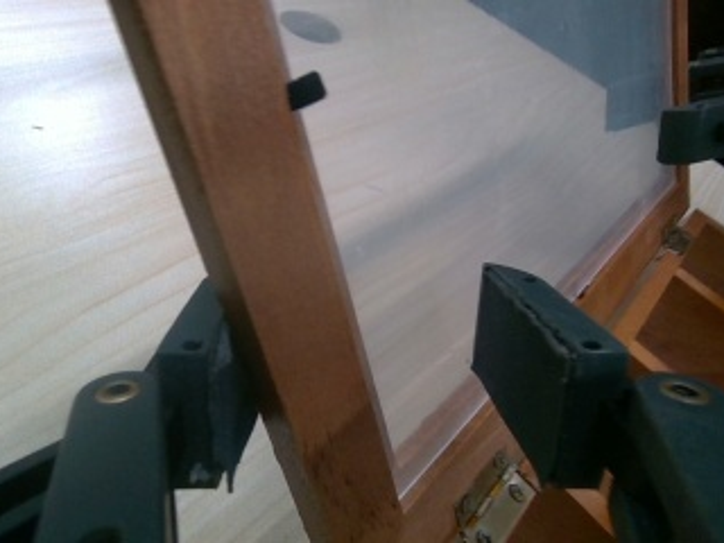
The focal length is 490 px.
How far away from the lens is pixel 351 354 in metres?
0.078

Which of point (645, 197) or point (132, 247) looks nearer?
point (132, 247)

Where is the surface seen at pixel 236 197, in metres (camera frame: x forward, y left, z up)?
(0.060, 0.016, 0.009)

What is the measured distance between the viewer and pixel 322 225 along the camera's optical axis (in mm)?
70

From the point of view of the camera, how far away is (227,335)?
72 mm

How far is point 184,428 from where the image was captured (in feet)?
0.224

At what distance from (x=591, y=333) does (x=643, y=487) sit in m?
0.021

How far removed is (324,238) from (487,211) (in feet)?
0.235

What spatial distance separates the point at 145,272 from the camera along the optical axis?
7.34 inches

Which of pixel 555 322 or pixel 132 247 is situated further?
pixel 132 247

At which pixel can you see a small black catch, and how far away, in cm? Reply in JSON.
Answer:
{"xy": [306, 91], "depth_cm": 6.3}

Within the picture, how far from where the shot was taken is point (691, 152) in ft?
0.684

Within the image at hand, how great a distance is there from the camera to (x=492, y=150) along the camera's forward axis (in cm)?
13.3

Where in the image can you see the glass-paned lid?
(471, 179)

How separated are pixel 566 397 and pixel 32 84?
0.274 m

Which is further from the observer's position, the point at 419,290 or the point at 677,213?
the point at 677,213

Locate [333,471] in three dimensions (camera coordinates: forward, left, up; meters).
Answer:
(0.080, 0.005, -0.033)

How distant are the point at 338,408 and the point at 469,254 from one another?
0.059 meters

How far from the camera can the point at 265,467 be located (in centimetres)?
15.7
